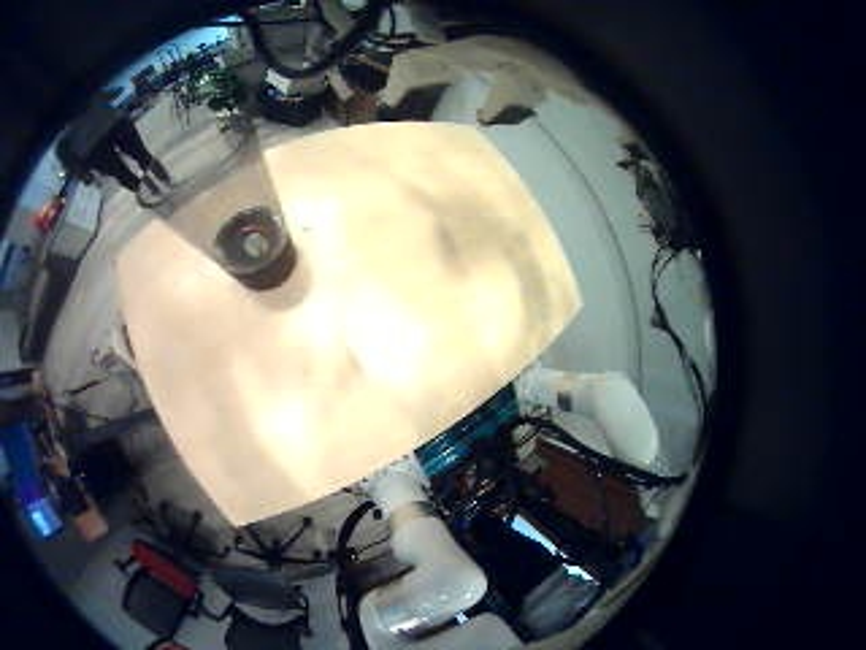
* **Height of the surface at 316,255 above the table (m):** 0.000
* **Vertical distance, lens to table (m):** 0.351
